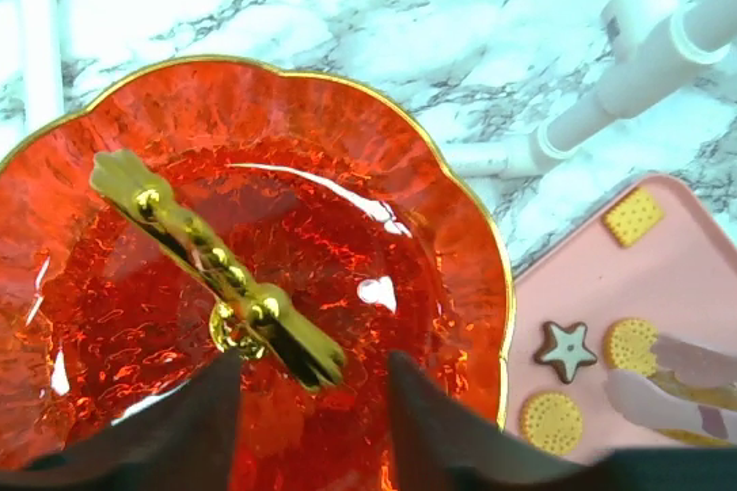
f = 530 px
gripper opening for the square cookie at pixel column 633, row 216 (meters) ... 0.033
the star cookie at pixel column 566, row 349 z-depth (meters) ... 0.408
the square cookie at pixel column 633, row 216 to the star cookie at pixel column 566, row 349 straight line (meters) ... 0.126
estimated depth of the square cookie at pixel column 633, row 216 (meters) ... 0.430
